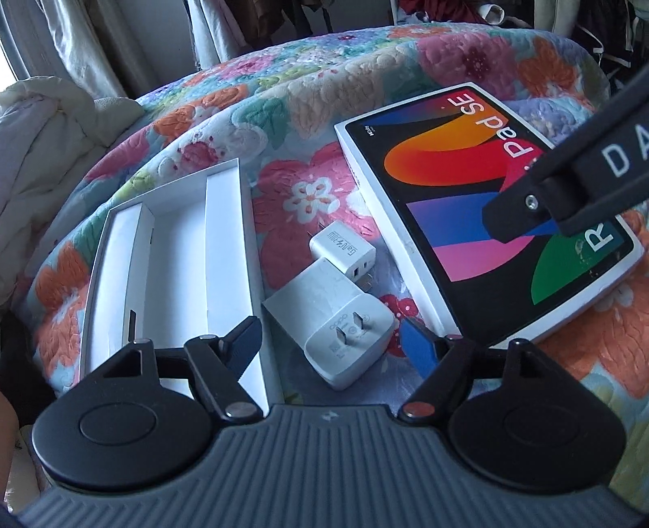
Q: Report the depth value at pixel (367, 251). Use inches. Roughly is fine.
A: The camera is 9 inches from pixel (367, 251).
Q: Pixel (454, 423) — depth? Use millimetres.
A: 53 millimetres.
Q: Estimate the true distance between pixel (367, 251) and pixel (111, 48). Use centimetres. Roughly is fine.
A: My estimate is 156 centimetres.
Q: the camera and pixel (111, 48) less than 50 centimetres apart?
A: Nope
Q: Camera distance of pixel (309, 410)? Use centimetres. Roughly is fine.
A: Close to 6 centimetres.
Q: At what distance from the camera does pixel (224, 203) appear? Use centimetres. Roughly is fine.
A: Depth: 26 centimetres.
